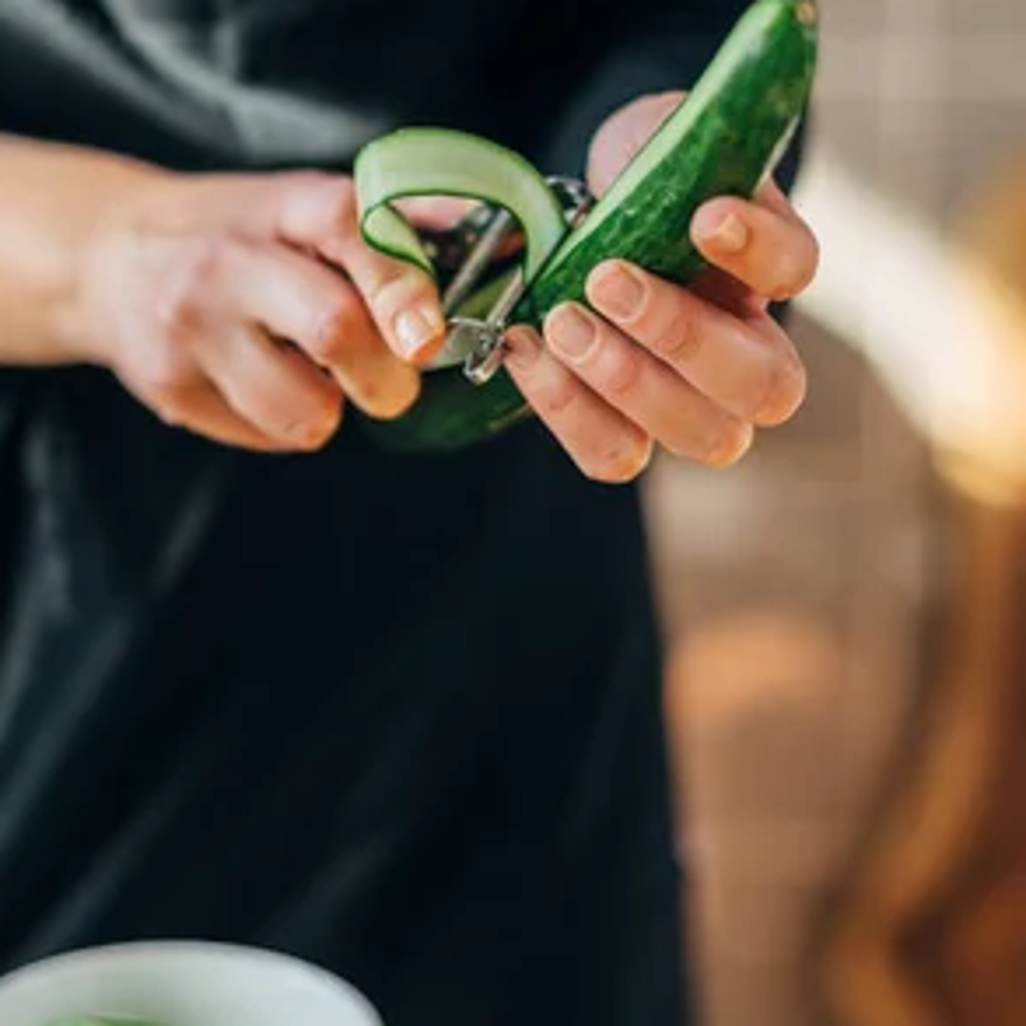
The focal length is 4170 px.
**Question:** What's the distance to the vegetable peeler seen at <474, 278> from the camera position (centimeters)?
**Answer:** Approx. 130cm

